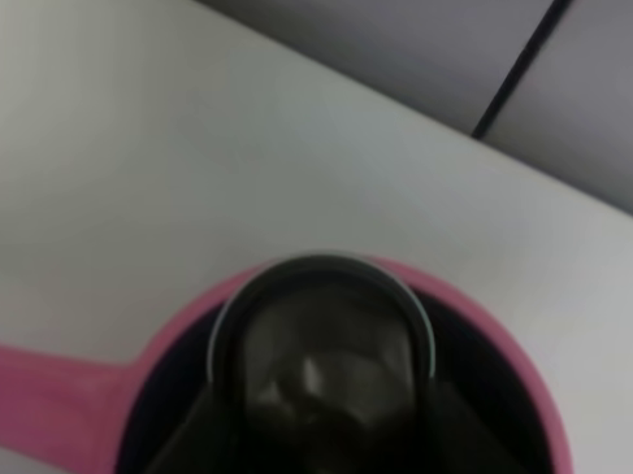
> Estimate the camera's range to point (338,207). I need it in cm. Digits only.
22.7
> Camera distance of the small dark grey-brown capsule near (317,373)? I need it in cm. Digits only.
9.8
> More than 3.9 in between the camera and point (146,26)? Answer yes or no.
Yes
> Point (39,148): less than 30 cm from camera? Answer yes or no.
Yes
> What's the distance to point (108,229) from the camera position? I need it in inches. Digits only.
8.9
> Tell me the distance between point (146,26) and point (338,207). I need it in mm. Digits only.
83
